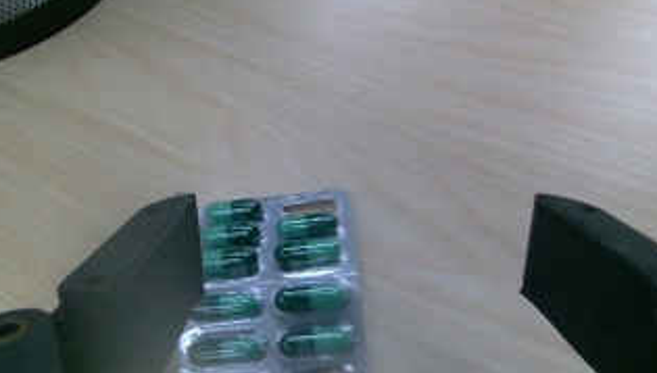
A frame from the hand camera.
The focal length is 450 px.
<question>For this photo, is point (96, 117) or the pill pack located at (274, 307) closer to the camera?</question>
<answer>The pill pack located at (274, 307), by the look of it.</answer>
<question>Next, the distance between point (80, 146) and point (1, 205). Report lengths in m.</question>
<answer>Around 0.04 meters.</answer>
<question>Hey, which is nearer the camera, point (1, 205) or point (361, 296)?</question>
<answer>It's point (361, 296).</answer>
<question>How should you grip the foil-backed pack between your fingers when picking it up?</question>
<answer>Gently, by its edges, without crushing it</answer>
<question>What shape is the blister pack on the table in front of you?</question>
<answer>Flat and rectangular</answer>
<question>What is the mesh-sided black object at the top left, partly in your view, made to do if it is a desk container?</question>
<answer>Hold items or waste</answer>
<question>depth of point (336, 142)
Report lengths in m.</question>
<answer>0.19 meters.</answer>
